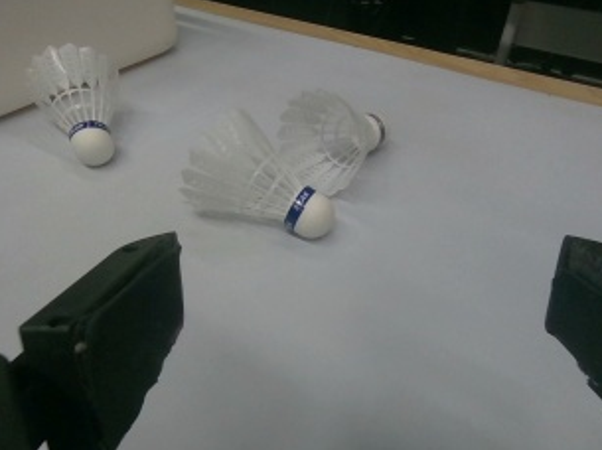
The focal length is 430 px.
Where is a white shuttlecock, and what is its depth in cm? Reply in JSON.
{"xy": [74, 75], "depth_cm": 28.6}
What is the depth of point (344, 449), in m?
0.166
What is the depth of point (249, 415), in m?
0.174
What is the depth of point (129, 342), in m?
0.071
